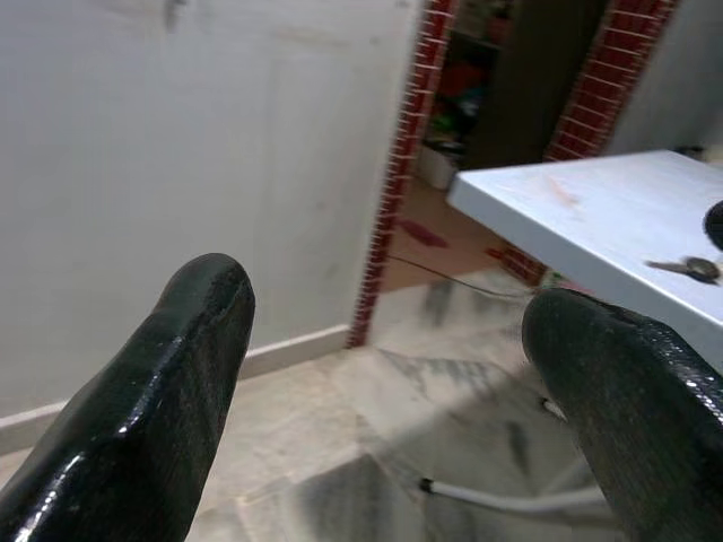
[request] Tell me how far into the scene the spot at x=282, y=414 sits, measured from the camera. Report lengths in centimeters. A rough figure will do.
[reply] 109
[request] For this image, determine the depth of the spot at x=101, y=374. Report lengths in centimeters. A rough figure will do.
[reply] 6
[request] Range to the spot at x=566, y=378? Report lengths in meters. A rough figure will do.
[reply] 0.09
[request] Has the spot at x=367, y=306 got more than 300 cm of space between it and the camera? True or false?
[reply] false
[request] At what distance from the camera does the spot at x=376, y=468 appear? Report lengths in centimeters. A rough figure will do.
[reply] 101
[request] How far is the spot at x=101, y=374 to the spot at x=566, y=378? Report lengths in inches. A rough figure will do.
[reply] 3
